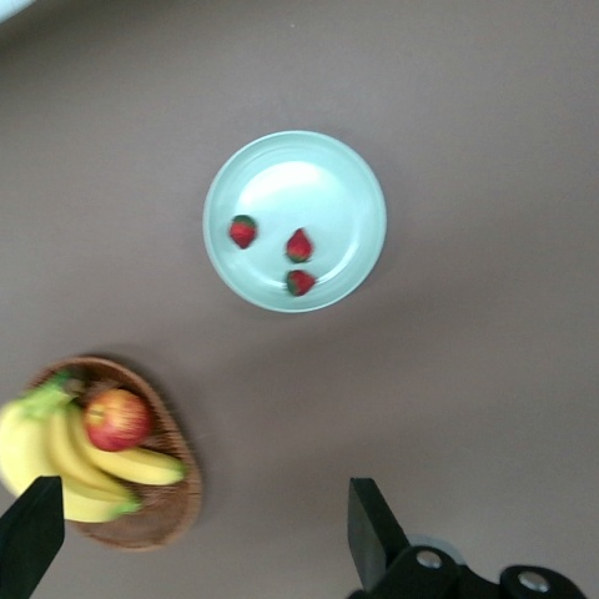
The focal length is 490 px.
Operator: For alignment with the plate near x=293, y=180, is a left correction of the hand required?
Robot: Nope.
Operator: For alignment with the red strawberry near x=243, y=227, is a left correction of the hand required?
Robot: Nope.
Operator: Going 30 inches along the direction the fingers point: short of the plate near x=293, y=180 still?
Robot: Nope.
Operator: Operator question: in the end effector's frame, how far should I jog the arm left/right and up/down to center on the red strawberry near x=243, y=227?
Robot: Right by 0.016 meters / up by 0.114 meters.
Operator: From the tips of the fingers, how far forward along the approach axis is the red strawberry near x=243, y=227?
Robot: About 0.381 meters.
